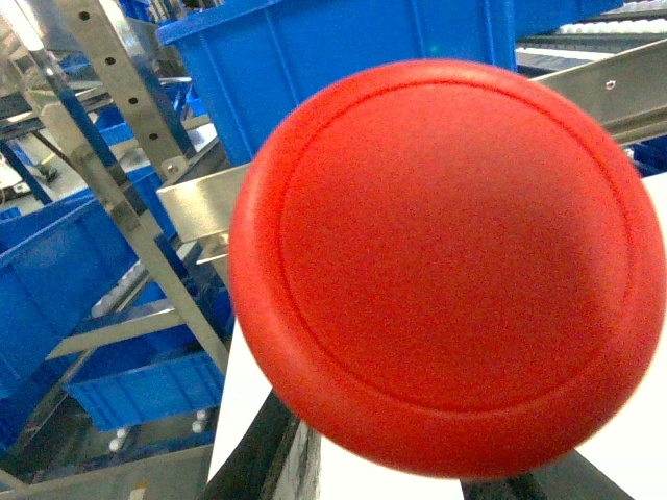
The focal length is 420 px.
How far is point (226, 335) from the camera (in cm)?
77.4
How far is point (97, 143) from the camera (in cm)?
55.1
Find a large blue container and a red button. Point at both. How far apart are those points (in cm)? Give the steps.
Large blue container: at (344, 53), depth: about 41.2 cm
Red button: at (448, 266), depth: about 6.2 cm
Difference in the image plane: about 20.5 cm
Depth difference = 41.2 - 6.2 = 35.0 cm
Distance = sqrt(difference in the image plane^2 + depth difference^2) = sqrt(20.5^2 + 35.0^2) = 40.6 cm
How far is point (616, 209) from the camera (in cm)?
6.3
